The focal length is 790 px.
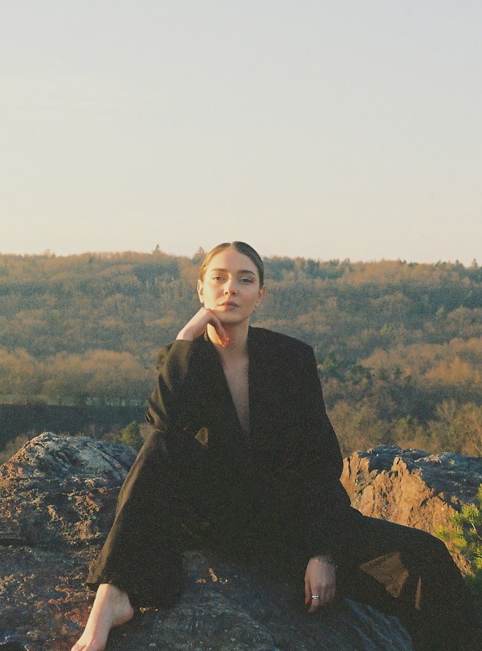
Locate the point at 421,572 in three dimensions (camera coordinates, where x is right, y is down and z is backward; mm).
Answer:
(679, 931, -3004)

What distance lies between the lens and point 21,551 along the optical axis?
354 centimetres

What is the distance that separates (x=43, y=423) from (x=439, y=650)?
111ft

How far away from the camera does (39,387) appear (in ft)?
139

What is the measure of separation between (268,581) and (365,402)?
31295mm

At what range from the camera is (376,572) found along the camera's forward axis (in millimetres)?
3107

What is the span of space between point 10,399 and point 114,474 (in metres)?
36.6

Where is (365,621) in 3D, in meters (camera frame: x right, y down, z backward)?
(0.53, 1.26, -3.41)

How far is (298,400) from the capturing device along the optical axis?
132 inches

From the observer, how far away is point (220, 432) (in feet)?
10.6

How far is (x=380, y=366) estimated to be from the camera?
46568 mm

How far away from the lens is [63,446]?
14.4 ft

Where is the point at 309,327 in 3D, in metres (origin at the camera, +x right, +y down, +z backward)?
(4.83, 0.14, -55.38)

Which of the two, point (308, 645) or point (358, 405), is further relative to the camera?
point (358, 405)

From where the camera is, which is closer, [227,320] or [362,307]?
[227,320]

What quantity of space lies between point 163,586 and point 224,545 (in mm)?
385

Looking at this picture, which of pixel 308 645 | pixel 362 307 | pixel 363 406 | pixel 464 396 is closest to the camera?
pixel 308 645

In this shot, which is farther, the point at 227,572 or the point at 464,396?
the point at 464,396

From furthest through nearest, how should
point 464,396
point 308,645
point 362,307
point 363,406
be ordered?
point 362,307 → point 464,396 → point 363,406 → point 308,645

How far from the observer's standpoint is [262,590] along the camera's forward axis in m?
3.23

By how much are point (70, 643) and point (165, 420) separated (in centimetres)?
87

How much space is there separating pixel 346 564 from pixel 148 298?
59.1 meters

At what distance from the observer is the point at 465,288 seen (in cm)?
6663
